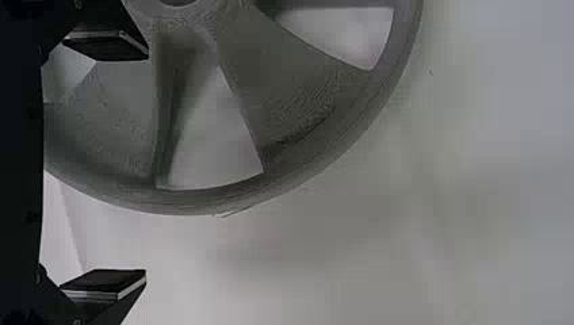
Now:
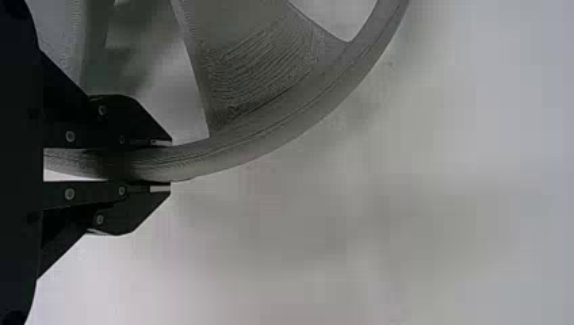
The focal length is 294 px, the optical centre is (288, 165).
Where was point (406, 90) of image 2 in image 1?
[440, 96]
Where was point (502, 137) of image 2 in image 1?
[547, 128]
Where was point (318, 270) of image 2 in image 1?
[376, 275]
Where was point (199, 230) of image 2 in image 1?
[264, 250]
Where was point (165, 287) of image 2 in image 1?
[242, 302]
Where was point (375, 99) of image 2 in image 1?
[411, 109]
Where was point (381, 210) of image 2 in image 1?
[429, 214]
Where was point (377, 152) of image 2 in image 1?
[418, 160]
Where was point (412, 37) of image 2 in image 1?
[440, 43]
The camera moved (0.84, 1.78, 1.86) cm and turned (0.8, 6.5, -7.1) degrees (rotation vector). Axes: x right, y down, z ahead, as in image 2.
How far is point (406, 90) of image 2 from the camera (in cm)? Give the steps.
In image 1: (440, 96)
Lens distortion: small
With the camera's turn undone = (440, 96) rotated by (-0.8, -6.5, 7.1) degrees = (406, 120)
Shift in y = 120 - 90 = 30 px
Pixels from centre = 120 - 165 = -45 px
Depth = (focal length * move down - pixels from centre * move ahead) / shift = (294 * 1.78 - (-45) * 1.86) / 30 = (523.32 - (-83.7)) / 30 = 607.02 / 30 = 20.2 cm
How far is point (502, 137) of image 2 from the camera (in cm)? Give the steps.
In image 1: (547, 128)
Lens distortion: small
With the camera's turn undone = (547, 128) rotated by (-0.8, -6.5, 7.1) degrees = (495, 163)
Shift in y = 163 - 137 = 26 px
Pixels from centre = 163 - 165 = -2 px
Depth = (focal length * move down - pixels from centre * move ahead) / shift = (294 * 1.78 - (-2) * 1.86) / 26 = (523.32 - (-3.72)) / 26 = 527.04 / 26 = 20.3 cm
